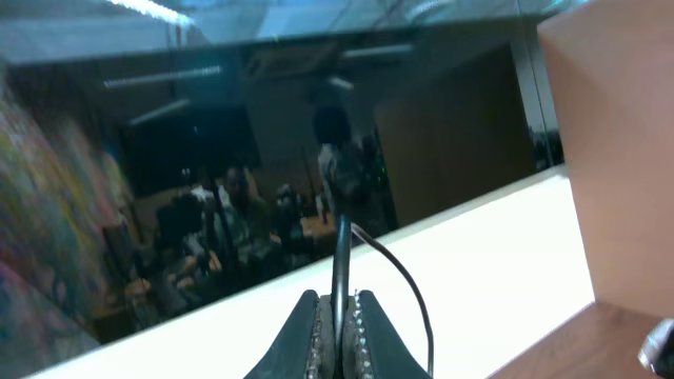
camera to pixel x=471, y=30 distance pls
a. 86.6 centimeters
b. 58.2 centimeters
a

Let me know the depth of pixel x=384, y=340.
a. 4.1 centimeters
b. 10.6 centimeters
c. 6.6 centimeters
c

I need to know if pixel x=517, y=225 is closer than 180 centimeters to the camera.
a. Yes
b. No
a

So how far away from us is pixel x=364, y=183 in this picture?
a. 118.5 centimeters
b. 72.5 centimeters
b

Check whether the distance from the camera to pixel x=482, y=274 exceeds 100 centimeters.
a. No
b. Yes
a

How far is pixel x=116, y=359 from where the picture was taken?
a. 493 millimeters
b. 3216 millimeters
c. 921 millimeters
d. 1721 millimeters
a

